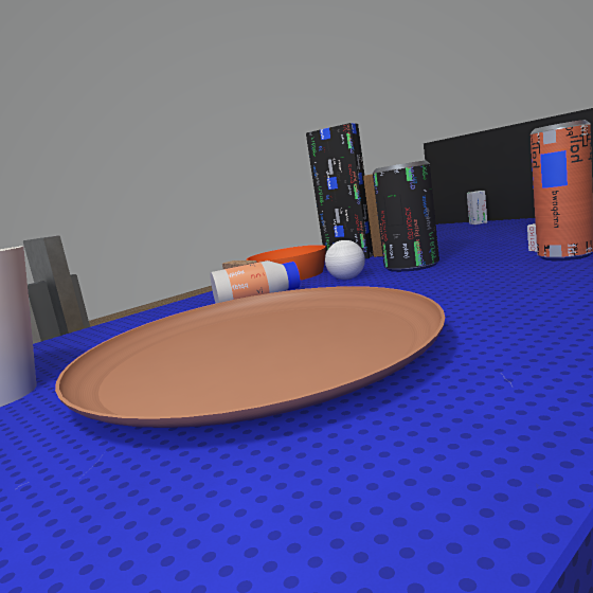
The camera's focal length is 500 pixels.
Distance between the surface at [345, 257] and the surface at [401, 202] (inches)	3
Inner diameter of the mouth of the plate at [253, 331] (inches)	10
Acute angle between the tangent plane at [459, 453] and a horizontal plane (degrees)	0
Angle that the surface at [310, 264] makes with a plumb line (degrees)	14
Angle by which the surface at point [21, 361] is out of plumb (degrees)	9
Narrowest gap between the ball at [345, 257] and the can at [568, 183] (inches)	7
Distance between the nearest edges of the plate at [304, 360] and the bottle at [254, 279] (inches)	1
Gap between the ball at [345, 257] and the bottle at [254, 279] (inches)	2
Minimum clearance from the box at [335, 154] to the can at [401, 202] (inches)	3
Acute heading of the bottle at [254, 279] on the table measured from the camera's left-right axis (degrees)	18
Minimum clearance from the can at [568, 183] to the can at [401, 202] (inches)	4
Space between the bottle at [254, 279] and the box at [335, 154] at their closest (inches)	7
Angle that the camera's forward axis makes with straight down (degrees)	78
